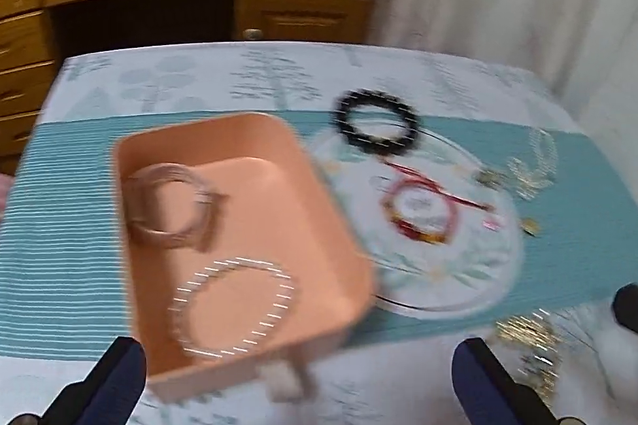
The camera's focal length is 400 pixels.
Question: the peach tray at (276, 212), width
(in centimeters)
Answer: 14.2cm

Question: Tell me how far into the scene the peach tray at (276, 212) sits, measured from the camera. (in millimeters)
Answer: 292mm

